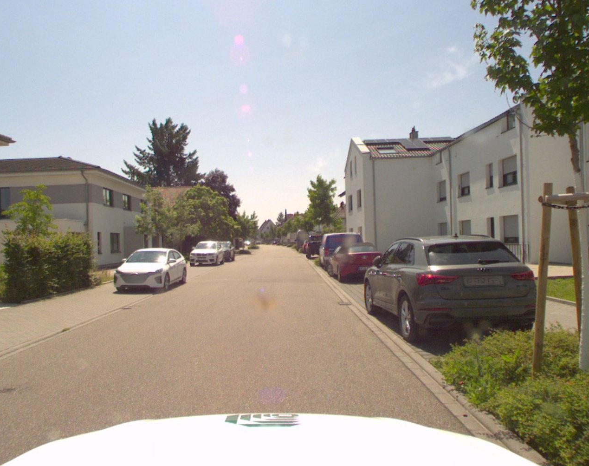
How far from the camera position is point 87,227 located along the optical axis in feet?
91.1

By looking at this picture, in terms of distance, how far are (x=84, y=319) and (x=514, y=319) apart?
8382 millimetres

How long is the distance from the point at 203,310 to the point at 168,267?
5676mm

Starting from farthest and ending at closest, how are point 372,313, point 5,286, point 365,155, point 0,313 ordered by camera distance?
point 365,155, point 5,286, point 0,313, point 372,313

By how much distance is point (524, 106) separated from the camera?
455 centimetres

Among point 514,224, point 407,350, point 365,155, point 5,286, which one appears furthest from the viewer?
point 365,155

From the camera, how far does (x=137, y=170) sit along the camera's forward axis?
68148 millimetres

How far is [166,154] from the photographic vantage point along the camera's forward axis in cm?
6713

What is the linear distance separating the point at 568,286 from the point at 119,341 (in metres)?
11.9

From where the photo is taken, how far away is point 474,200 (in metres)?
27.2

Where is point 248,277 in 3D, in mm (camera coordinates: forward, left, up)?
(19326, 2093, -1925)

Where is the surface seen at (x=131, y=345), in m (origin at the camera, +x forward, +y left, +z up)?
(7.01, 2.66, -1.79)

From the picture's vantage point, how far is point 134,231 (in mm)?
33835

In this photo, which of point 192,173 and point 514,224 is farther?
point 192,173

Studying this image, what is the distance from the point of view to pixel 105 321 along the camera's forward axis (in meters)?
9.51

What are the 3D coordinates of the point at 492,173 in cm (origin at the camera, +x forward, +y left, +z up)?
(2538, -1046, 315)

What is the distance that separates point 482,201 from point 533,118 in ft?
76.4

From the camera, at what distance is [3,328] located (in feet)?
28.6

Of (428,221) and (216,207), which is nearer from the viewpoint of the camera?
(428,221)

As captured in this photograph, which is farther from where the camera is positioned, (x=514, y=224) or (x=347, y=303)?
(x=514, y=224)

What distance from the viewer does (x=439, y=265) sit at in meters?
6.67

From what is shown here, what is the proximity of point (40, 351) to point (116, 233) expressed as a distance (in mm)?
26821

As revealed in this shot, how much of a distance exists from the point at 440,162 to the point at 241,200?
41.8 metres
